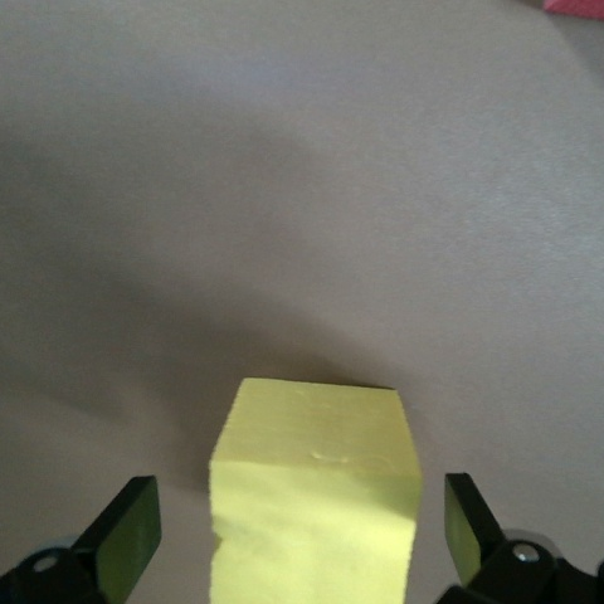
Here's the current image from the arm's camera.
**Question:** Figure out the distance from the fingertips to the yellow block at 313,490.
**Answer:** 2.4 cm.

